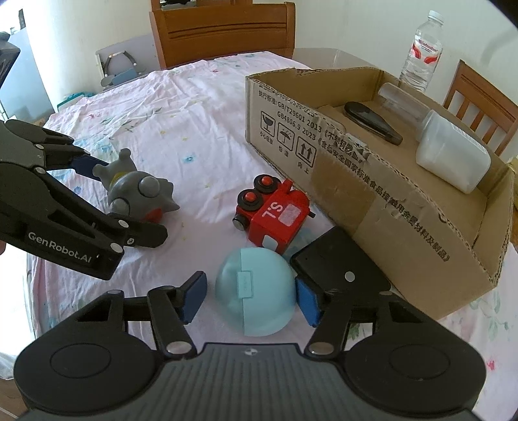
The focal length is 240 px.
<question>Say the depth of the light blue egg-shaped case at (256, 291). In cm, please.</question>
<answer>12.4 centimeters</answer>
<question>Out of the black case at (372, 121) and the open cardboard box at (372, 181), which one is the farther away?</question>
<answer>The black case</answer>
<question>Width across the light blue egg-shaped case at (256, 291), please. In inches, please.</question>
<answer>1.7 inches</answer>
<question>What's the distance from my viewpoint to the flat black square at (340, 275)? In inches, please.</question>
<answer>6.3 inches</answer>
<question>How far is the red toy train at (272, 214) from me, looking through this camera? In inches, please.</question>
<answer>6.5 inches</answer>
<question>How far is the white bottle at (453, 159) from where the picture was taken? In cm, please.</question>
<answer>18.8 centimeters</answer>
